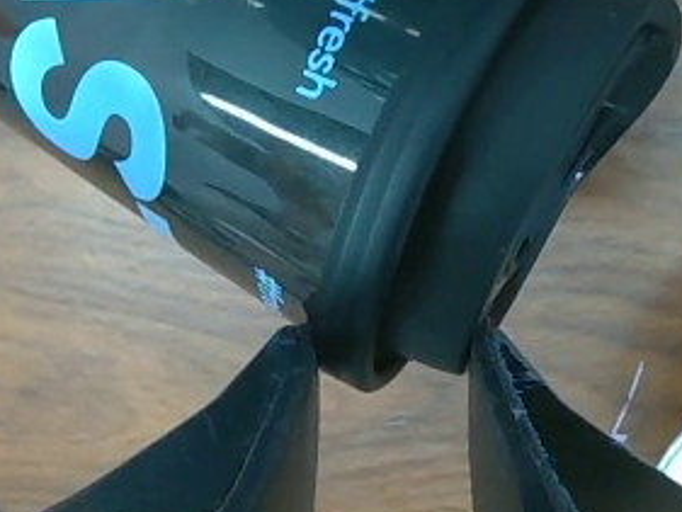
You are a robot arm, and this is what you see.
Say which is nearer to the lens: the spot at (418, 239) or the spot at (120, 357). Answer: The spot at (418, 239)
What's the distance to the spot at (207, 200) from the camera position (inches)? Answer: Roughly 5.4 inches
What's the depth of the spot at (144, 71) in this frame (inches)? Answer: Roughly 5.4 inches
Tell which is farther away: the spot at (620, 13) or the spot at (680, 348). Answer: The spot at (680, 348)
Are the camera and the spot at (491, 350) separated by more than 3 inches? Write 1 for yes and 0 for no. Answer: 1
